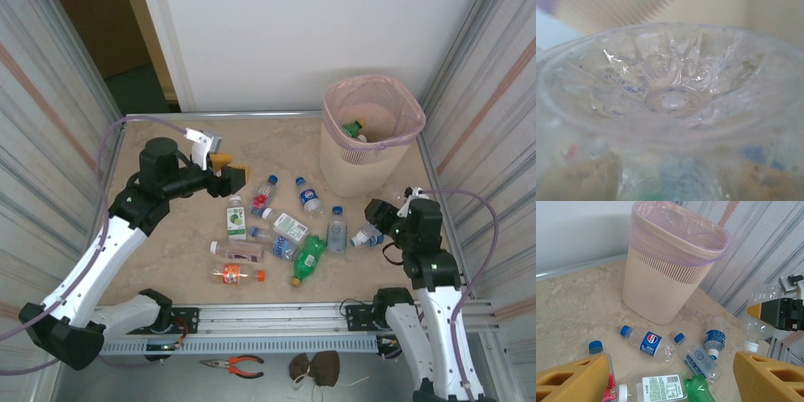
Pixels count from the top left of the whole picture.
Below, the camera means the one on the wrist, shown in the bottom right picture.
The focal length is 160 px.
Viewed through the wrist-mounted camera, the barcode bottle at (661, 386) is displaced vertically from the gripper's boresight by 0.270 metres down.
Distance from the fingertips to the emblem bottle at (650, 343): 0.344 metres.
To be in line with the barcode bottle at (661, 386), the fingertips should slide 0.017 metres to the left.
